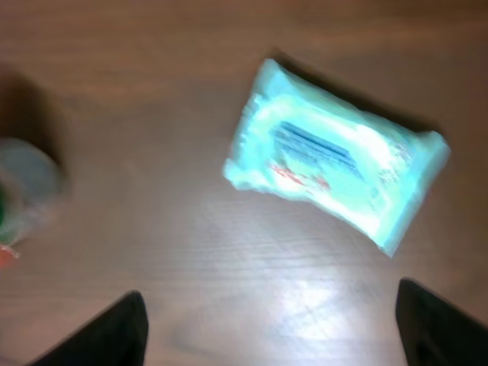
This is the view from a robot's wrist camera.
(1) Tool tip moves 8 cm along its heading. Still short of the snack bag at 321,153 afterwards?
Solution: Yes.
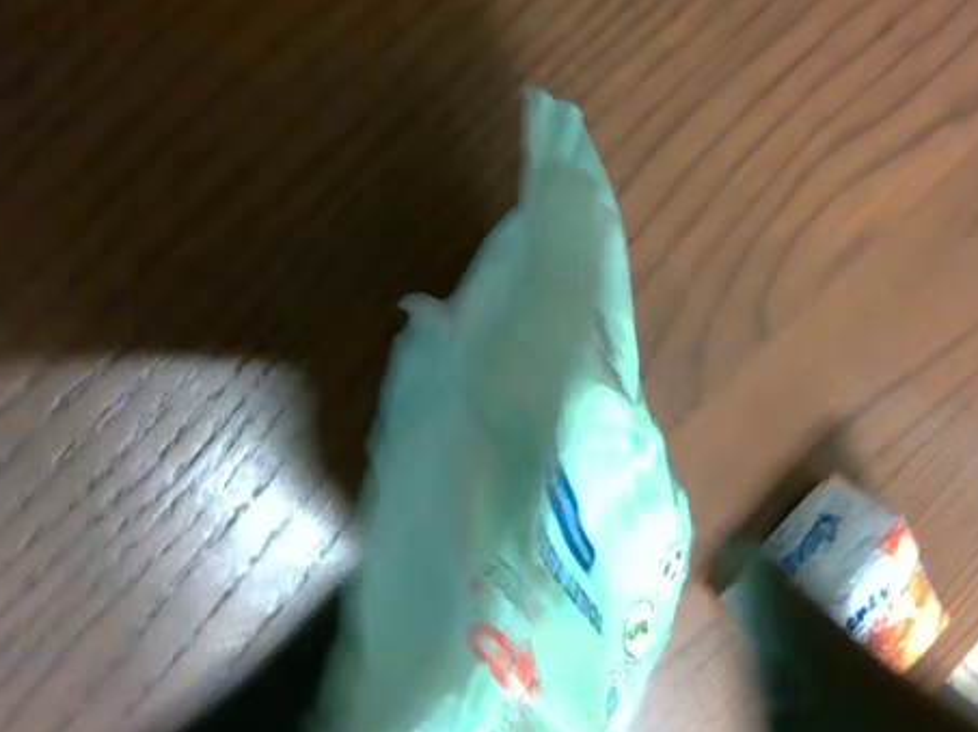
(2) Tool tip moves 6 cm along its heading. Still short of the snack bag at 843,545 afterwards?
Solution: Yes.
